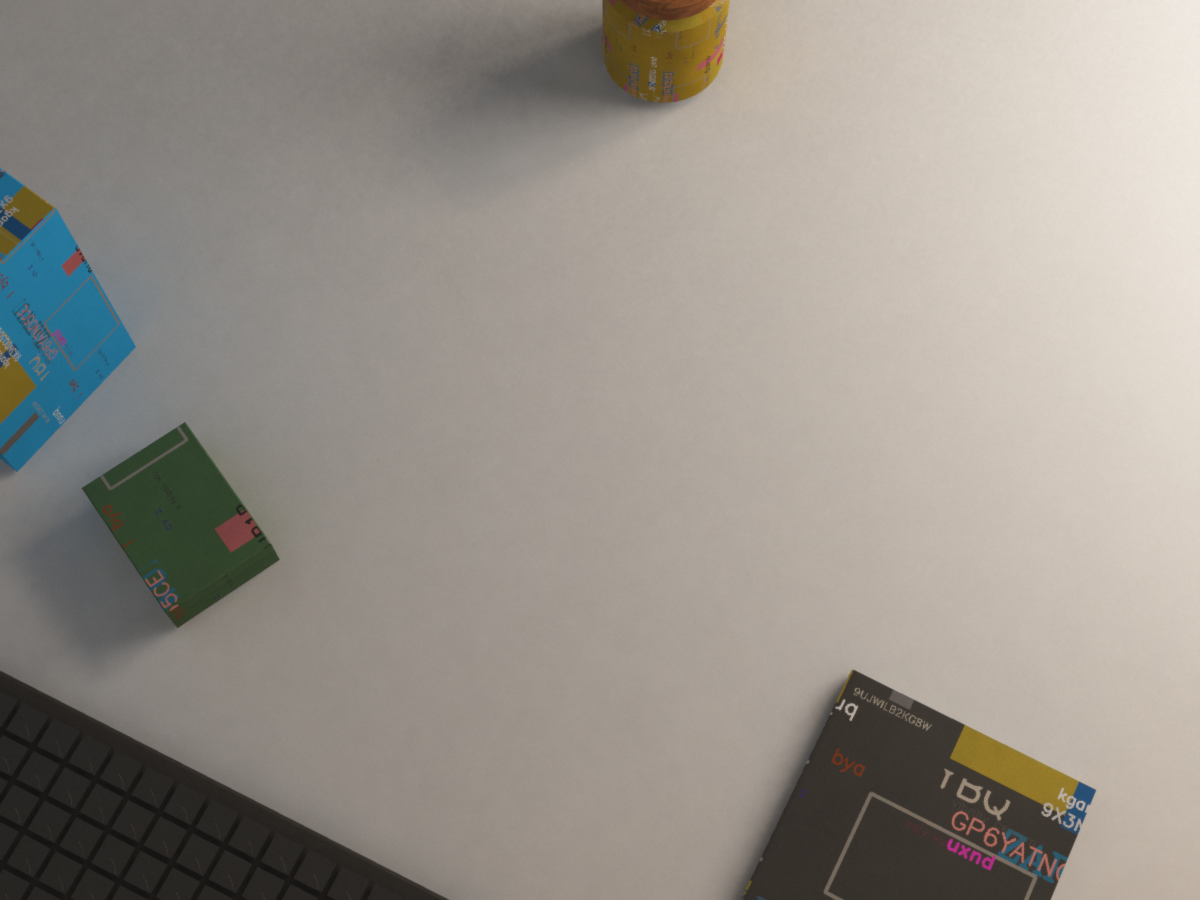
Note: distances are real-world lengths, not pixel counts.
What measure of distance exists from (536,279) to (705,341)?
0.106 meters

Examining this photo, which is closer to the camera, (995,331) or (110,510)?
(110,510)

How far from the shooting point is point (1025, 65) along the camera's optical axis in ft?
3.521

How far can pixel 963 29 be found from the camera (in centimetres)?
108.3

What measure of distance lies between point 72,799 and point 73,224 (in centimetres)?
34.6

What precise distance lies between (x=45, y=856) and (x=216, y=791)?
0.292ft

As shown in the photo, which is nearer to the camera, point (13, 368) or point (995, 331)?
point (13, 368)

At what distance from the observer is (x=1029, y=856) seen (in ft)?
2.890

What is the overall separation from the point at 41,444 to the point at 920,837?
1.716ft

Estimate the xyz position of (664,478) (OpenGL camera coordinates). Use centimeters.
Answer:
(3.6, -1.6, -97.1)

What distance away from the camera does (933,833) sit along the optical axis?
88.5 centimetres

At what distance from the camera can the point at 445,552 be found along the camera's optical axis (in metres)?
0.955

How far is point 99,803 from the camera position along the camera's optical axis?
0.887 meters

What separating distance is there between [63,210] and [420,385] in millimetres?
244

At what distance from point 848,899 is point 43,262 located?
513 mm

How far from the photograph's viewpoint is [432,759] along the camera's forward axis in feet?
2.993

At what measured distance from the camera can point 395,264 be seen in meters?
1.022

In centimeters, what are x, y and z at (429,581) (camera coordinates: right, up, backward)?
(-9.3, -7.1, -94.9)

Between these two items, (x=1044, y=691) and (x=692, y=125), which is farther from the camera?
(x=692, y=125)

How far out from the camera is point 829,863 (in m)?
0.880

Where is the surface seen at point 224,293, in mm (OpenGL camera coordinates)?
(-218, 91, -1015)
